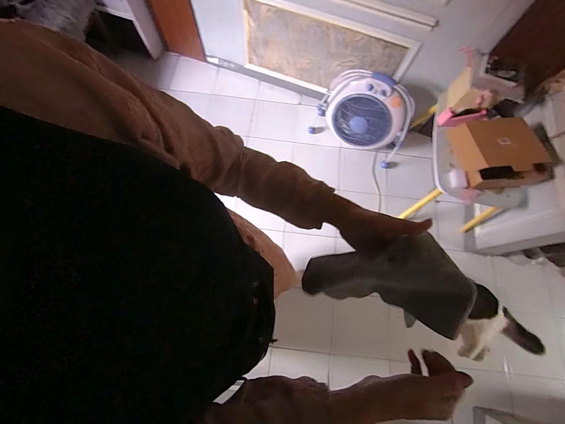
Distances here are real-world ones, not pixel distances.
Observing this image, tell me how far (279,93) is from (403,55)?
2.957 ft

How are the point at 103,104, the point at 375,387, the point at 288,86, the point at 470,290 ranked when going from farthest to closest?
1. the point at 288,86
2. the point at 375,387
3. the point at 470,290
4. the point at 103,104

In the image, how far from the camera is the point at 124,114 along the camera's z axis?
0.191 metres

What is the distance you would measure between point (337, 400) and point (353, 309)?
63.0cm

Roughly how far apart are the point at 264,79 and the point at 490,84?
1.388 m

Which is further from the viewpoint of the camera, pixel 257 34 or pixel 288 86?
pixel 288 86

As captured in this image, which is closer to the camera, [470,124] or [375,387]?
[375,387]

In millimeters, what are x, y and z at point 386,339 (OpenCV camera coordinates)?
(339, 413, 837)

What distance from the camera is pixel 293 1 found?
137.1 centimetres

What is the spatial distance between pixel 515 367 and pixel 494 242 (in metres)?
0.665

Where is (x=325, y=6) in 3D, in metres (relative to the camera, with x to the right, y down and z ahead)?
(0.224, -1.065, 1.336)

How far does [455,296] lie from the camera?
291 mm

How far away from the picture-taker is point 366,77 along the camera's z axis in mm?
1351

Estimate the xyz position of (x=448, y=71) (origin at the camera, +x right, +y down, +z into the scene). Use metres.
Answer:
(0.861, -0.729, 1.335)

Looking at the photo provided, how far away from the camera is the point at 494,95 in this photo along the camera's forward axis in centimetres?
114.9

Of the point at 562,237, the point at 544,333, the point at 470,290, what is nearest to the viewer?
the point at 470,290

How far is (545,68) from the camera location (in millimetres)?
1130

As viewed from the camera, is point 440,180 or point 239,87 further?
point 239,87

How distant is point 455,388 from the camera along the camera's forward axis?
295 millimetres

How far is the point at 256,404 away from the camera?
0.351 meters

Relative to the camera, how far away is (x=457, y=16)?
1135 mm

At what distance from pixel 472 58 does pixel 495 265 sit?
1137mm

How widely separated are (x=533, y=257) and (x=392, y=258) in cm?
179.5
